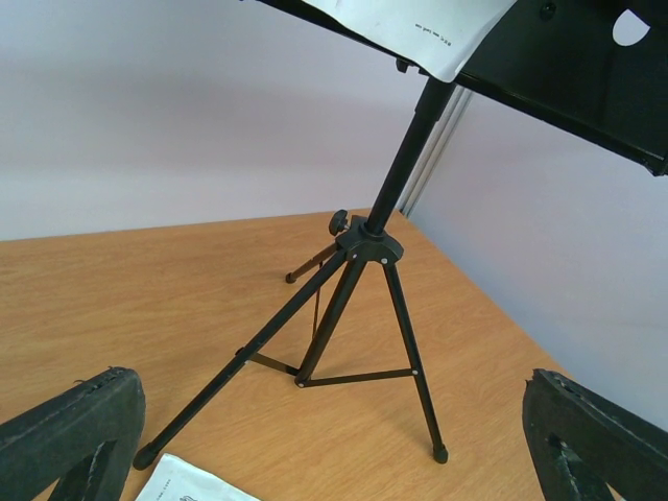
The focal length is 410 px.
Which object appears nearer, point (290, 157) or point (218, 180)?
point (218, 180)

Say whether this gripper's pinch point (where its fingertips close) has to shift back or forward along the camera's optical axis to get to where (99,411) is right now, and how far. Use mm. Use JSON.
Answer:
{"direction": "back", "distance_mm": 18}

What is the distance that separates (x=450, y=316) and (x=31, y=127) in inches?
28.16

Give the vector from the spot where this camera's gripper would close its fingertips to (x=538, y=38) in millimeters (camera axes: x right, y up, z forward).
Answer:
(120, 156, 140)

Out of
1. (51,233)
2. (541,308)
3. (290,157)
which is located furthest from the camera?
(541,308)

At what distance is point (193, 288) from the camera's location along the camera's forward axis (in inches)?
24.61

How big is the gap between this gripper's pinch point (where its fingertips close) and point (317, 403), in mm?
476

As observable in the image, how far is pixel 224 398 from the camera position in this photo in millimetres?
503

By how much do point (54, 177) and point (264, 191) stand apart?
0.341 m

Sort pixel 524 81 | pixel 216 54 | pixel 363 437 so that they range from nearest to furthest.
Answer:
pixel 524 81 → pixel 363 437 → pixel 216 54

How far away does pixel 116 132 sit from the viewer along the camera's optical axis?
568 millimetres

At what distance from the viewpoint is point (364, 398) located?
0.569m

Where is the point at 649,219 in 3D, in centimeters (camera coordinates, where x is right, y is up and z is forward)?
(52.5, 4.6, 66.5)

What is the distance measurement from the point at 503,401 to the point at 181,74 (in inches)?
27.17

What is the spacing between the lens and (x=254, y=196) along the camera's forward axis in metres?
0.783

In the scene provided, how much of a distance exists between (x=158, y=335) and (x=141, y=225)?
231 mm

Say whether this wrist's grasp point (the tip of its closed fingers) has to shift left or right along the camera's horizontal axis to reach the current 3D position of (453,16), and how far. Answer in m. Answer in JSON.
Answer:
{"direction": "right", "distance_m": 0.071}

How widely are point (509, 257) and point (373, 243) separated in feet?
1.924

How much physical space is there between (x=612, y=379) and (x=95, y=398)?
0.882 m

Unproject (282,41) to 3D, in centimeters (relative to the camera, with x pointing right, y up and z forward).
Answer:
(-7.3, 31.0, 61.1)

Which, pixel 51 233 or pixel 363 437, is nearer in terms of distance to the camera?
pixel 363 437

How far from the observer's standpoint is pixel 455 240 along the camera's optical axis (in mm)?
966

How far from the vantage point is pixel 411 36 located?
9.36 inches

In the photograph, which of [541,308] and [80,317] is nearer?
[80,317]

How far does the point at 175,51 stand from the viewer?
54.1cm

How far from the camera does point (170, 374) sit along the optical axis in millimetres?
505

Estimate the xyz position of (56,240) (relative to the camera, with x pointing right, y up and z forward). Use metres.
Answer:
(-0.413, 0.010, 0.611)
